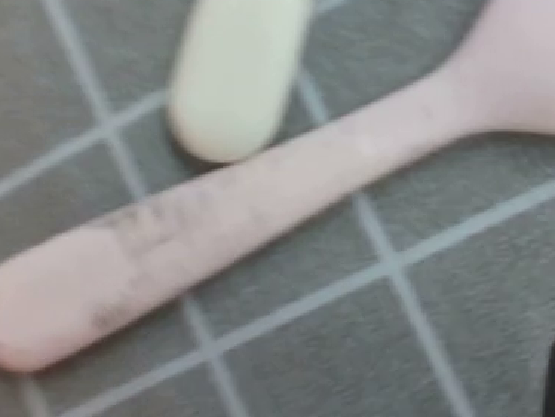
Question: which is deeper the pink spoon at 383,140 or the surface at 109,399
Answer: the surface at 109,399

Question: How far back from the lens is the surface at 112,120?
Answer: about 177 mm

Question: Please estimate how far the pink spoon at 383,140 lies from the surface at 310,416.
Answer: about 54 mm

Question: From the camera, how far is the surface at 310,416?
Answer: about 169 mm

